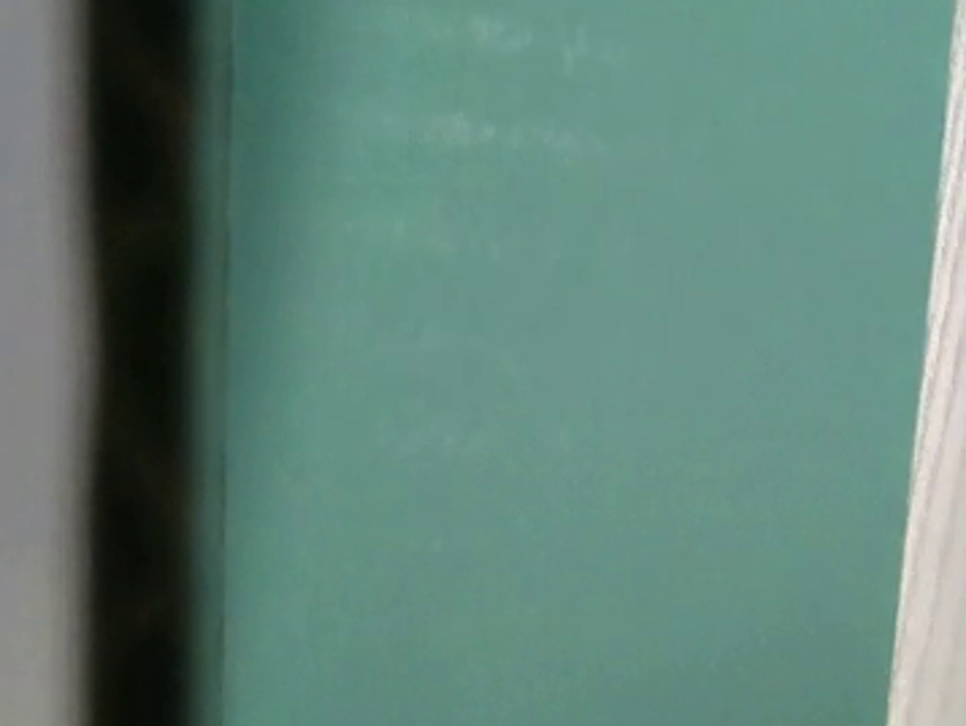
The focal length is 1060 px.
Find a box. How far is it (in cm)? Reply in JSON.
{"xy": [566, 426], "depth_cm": 6.0}
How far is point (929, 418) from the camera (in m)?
0.21
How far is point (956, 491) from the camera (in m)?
0.21
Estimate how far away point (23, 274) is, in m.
0.18
